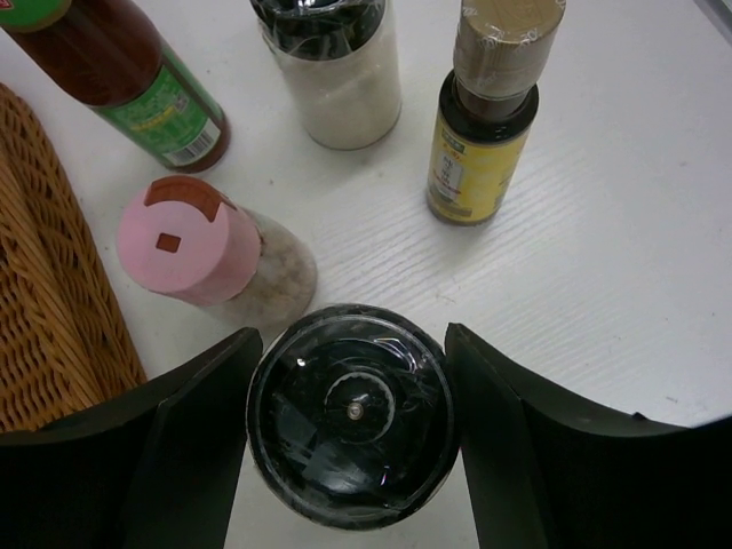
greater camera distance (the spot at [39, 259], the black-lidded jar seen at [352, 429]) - The spot at [39, 259]
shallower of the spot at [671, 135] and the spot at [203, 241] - The spot at [203, 241]
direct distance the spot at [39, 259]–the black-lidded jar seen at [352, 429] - 205 mm
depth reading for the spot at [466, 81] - 141 mm
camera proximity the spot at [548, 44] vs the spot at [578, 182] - The spot at [548, 44]
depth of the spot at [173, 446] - 83 mm
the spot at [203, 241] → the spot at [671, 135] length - 269 mm
